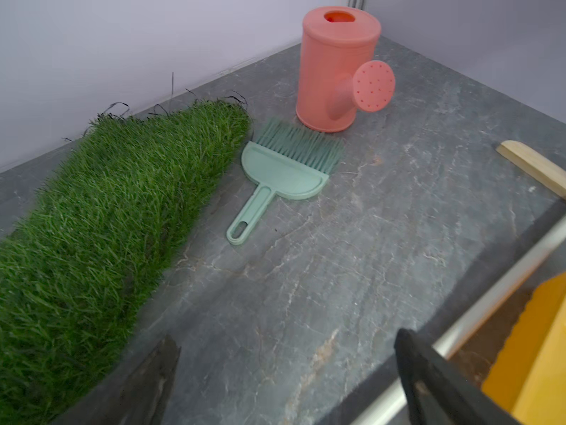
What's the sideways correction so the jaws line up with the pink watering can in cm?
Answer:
right 6.9 cm
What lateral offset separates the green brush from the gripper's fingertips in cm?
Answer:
right 0.5 cm
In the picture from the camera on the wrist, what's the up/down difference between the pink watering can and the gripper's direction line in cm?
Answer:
up 9.8 cm
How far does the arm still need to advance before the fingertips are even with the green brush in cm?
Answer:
23.7 cm
